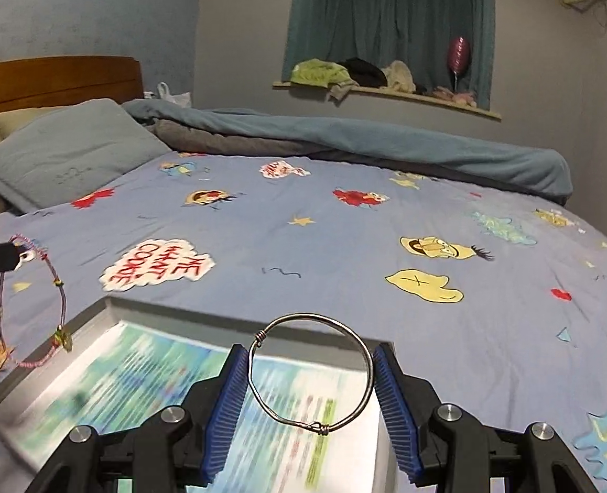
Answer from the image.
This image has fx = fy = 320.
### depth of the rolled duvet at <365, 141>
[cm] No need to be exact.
109

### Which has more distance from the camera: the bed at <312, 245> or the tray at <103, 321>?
bed

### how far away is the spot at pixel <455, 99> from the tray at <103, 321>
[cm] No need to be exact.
253

